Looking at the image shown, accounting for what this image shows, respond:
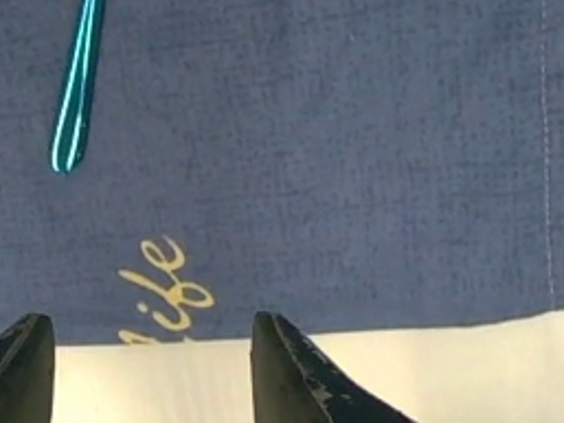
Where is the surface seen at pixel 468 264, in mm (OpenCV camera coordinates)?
(58, 17, 284)

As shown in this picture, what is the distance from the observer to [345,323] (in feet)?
0.98

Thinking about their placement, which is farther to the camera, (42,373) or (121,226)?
(121,226)

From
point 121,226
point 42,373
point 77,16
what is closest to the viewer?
point 42,373

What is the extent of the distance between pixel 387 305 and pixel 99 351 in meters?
0.11

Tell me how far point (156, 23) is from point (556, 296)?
154mm

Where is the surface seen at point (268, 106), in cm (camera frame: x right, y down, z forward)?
(-0.5, -3.2, 26.6)

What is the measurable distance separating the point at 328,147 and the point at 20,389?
0.18m

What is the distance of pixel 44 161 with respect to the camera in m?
0.28

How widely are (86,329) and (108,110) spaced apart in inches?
3.42

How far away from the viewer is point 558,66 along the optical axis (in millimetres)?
253

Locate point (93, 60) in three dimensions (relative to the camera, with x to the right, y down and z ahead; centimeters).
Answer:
(-5.9, -4.7, 26.3)

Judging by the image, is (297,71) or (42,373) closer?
(42,373)

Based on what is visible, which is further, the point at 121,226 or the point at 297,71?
the point at 121,226

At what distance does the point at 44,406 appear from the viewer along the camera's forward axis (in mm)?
132

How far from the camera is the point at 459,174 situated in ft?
0.89

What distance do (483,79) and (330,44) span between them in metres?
0.04

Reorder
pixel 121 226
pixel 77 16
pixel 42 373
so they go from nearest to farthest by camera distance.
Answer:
pixel 42 373, pixel 77 16, pixel 121 226

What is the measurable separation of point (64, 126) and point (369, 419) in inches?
7.87

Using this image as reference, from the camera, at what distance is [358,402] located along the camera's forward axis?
104 millimetres

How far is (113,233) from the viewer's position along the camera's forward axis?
0.29 m

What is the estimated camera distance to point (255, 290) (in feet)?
0.97

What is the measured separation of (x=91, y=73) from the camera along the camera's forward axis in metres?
0.27
